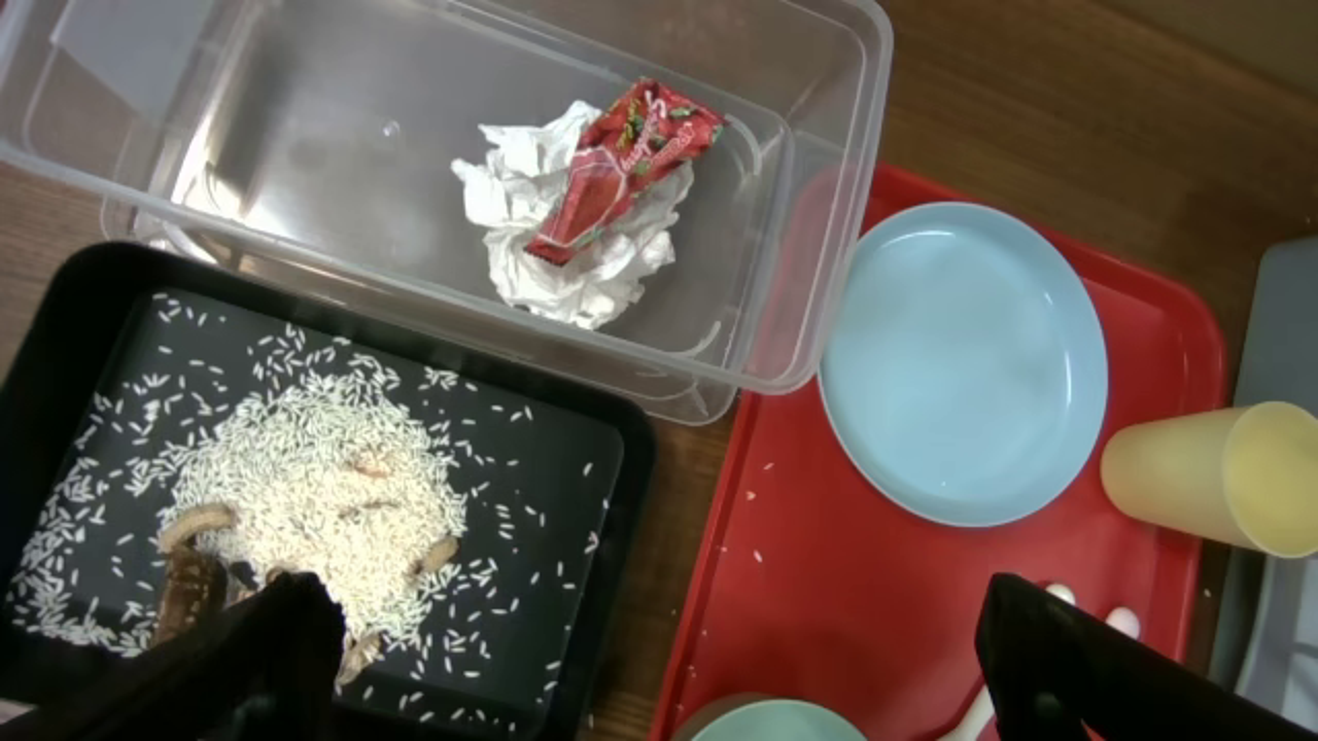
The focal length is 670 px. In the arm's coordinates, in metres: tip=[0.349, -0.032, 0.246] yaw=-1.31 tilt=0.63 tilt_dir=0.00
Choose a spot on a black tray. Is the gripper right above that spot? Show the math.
Black tray: at (550, 425)
Going straight down, the gripper lands at: (565, 510)
Offset right in the picture ≈ -0.009 m
Offset up in the picture ≈ 0.044 m
Picture right, in the arm's axes = (cos(yaw), sin(yaw)) = (cos(-1.31), sin(-1.31)) = (0.258, -0.966)
Picture up, in the arm's axes = (-sin(yaw), cos(yaw)) = (0.966, 0.258)
Move = offset right × picture right + offset up × picture up = -0.009 × (0.258, -0.966) + 0.044 × (0.966, 0.258) = (0.040, 0.020) m
New position = tip + move = (0.349, -0.032) + (0.040, 0.020) = (0.389, -0.012) m
Distance to move = √(0.040² + 0.020²) = 0.045 m
Lined up (within 0.02 m)? 0.045 ≥ 0.02, so no
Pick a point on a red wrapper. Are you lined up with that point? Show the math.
Red wrapper: at (655, 130)
Going straight down, the gripper lands at: (565, 510)
Offset right in the picture ≈ 0.038 m
Offset up in the picture ≈ 0.195 m
Picture right, in the arm's axes = (cos(yaw), sin(yaw)) = (cos(-1.31), sin(-1.31)) = (0.258, -0.966)
Picture up, in the arm's axes = (-sin(yaw), cos(yaw)) = (0.966, 0.258)
Move = offset right × picture right + offset up × picture up = 0.038 × (0.258, -0.966) + 0.195 × (0.966, 0.258) = (0.198, 0.014) m
New position = tip + move = (0.349, -0.032) + (0.198, 0.014) = (0.547, -0.018) m
Distance to move = √(0.198² + 0.014²) = 0.198 m
Lined up (within 0.02 m)? 0.198 ≥ 0.02, so no
